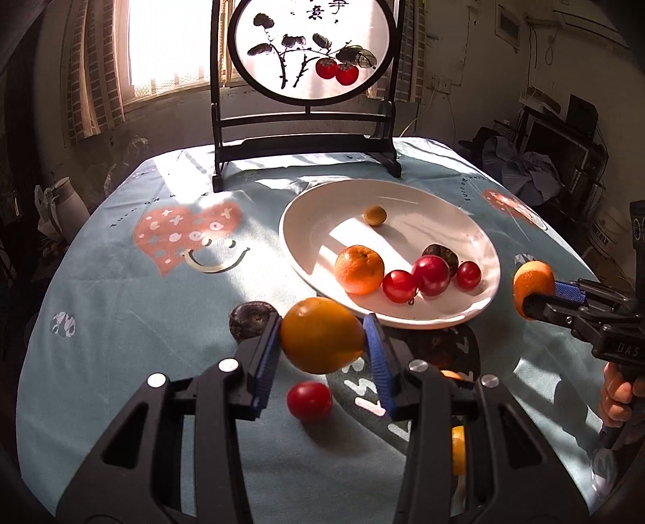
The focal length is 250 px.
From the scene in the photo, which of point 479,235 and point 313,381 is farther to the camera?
point 479,235

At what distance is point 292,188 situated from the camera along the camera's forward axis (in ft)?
1.240

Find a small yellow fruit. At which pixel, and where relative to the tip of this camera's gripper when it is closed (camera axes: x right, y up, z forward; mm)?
(374, 215), offset (66, 86, 174)

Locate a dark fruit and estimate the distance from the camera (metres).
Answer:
(248,321), 0.187 metres

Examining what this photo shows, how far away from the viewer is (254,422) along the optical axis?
14.3 cm

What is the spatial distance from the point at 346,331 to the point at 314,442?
0.101 m

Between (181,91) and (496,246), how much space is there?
114.4 cm

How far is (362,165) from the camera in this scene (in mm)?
480

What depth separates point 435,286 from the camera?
21.2 centimetres

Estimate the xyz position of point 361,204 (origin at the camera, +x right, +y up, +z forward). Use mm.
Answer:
(56, 73, 347)

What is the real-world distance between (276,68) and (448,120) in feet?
3.705

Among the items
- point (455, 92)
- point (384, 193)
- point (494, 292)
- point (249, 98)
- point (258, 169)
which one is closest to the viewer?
point (494, 292)

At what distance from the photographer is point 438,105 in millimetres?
1021

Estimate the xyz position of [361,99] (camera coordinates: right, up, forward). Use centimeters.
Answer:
(17.5, 70.3, 94.8)

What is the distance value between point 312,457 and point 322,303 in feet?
0.381

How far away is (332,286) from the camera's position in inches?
9.05

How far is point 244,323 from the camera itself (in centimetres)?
18.4

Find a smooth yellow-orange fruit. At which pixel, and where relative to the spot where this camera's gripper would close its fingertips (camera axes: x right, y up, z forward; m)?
(320, 341), offset (-0.001, -0.002, -0.028)

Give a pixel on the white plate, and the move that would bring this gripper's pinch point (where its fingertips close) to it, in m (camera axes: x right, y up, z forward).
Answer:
[322,202], offset (0.000, 0.107, 0.198)

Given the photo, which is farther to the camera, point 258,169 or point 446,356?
point 258,169

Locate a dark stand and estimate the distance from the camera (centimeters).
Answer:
[306,146], 45.3 centimeters

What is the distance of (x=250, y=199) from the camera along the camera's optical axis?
1.134 ft

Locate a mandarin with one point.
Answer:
(358, 269)
